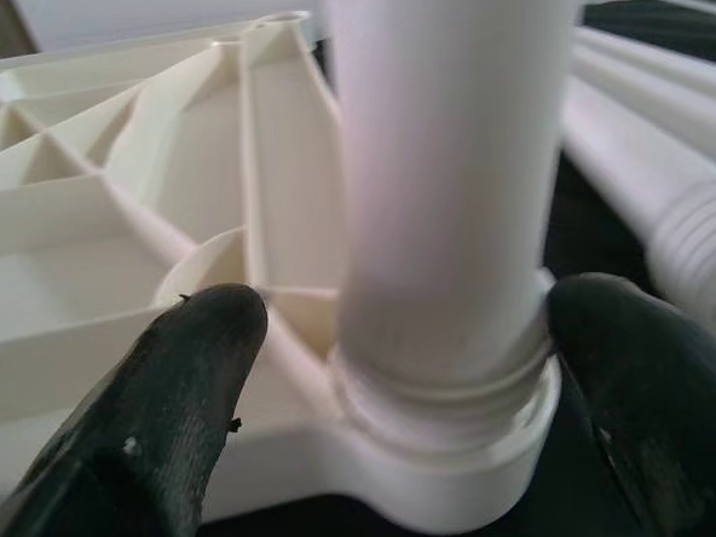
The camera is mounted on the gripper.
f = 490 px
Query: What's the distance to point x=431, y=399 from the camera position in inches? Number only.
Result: 3.6
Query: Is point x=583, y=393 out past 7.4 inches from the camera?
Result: No.
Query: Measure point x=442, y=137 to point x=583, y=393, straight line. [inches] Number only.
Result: 1.9
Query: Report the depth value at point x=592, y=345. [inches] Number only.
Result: 3.2
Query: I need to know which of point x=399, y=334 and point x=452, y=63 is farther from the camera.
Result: point x=399, y=334
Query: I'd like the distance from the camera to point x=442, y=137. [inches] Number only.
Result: 2.7
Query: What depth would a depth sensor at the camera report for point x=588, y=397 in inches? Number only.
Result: 3.1
